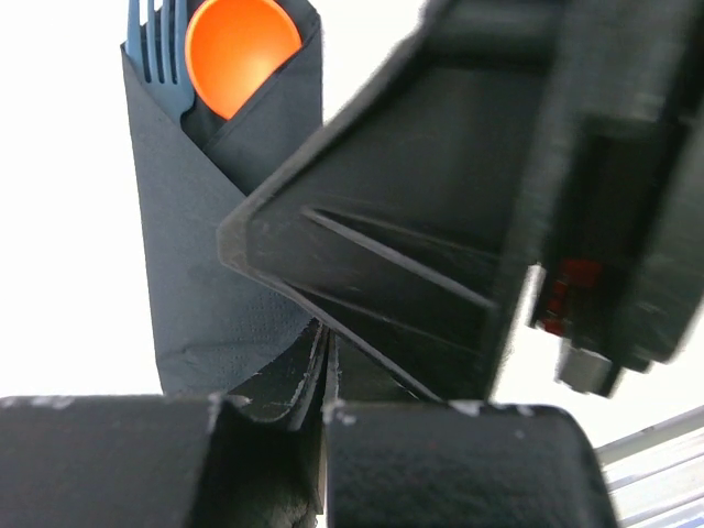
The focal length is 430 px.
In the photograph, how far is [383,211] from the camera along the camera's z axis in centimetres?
8.2

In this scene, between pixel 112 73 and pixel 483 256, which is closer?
pixel 483 256

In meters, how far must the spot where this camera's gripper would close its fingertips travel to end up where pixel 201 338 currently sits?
0.08

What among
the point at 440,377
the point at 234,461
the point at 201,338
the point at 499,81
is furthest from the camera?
the point at 201,338

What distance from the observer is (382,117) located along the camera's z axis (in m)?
0.07

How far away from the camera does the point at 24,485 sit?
3.0 centimetres

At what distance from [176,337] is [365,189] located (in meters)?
0.14

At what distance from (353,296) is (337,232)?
0.01 metres

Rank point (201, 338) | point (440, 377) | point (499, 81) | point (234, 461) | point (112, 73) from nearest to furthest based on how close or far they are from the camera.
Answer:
point (234, 461) → point (499, 81) → point (440, 377) → point (112, 73) → point (201, 338)

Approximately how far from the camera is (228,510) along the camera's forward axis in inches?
1.37

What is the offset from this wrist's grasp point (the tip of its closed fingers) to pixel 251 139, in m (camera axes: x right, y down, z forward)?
(-0.034, -0.069, 0.022)

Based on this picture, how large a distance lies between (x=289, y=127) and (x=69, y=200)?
0.09 m

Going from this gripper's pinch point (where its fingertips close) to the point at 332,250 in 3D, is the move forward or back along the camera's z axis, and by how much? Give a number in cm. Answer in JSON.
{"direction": "back", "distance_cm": 5.5}

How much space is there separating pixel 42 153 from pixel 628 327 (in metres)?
0.20

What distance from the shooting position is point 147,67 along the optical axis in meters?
0.16

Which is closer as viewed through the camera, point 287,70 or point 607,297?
point 607,297

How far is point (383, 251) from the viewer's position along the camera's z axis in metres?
0.09

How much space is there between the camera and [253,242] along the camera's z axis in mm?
109

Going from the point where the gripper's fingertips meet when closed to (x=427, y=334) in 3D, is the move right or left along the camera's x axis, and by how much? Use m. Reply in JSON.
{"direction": "right", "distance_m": 0.020}

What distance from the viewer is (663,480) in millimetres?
241

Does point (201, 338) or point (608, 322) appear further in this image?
point (201, 338)

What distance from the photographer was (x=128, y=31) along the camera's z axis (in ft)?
0.53

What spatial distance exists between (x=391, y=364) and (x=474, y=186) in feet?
0.13

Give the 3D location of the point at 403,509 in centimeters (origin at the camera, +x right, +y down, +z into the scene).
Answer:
(0.4, 1.7, 2.9)

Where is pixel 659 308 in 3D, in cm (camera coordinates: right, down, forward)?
(4.7, 0.6, 6.6)

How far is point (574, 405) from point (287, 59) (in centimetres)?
21.4

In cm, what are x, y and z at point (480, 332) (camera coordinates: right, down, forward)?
(2.4, 1.2, 7.8)
